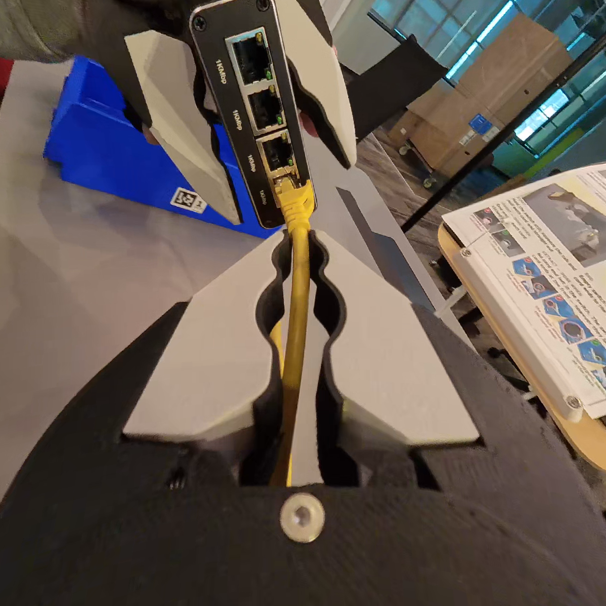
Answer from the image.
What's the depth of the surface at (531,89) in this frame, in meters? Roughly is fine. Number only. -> 3.28
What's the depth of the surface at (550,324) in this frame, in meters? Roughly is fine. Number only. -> 0.41
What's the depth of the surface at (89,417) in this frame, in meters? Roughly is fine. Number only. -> 0.07
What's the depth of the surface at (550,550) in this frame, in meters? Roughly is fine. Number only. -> 0.05
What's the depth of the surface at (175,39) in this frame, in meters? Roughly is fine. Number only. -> 0.15
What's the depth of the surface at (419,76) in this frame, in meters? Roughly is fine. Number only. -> 1.19
